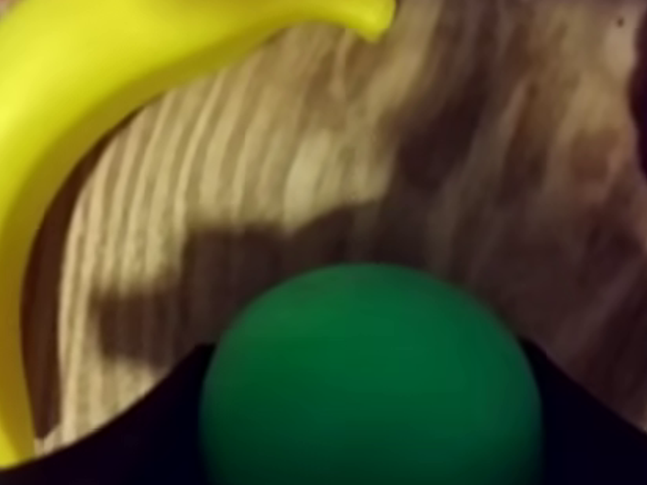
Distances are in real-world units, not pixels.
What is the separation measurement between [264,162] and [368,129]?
2.3cm

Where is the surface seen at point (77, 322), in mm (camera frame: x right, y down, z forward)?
(-63, 20, 145)

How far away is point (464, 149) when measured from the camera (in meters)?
0.123

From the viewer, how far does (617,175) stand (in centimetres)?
11.9

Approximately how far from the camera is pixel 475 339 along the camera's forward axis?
0.309 feet

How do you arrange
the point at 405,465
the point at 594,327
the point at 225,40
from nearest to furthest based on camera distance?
the point at 405,465 < the point at 225,40 < the point at 594,327

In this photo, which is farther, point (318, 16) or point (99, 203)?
point (99, 203)

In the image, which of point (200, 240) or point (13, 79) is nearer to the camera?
point (13, 79)

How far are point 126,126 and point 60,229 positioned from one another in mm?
32

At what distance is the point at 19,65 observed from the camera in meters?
0.098

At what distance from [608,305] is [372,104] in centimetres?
6.9

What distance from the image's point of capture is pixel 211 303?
13.9 cm

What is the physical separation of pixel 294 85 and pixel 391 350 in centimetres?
6.2

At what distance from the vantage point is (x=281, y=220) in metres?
0.132

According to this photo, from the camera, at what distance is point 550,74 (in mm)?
116

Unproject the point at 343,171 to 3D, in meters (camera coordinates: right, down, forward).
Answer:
(0.004, -0.015, 0.127)

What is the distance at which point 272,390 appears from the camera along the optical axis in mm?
91

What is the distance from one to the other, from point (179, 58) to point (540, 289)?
8.9 centimetres

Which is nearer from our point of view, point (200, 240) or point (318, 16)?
point (318, 16)

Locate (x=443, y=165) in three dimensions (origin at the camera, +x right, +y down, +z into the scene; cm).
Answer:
(2.5, -1.6, 12.4)

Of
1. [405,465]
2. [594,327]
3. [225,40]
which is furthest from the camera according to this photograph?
[594,327]

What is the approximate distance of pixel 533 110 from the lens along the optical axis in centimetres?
11.8

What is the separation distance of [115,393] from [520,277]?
0.341 ft
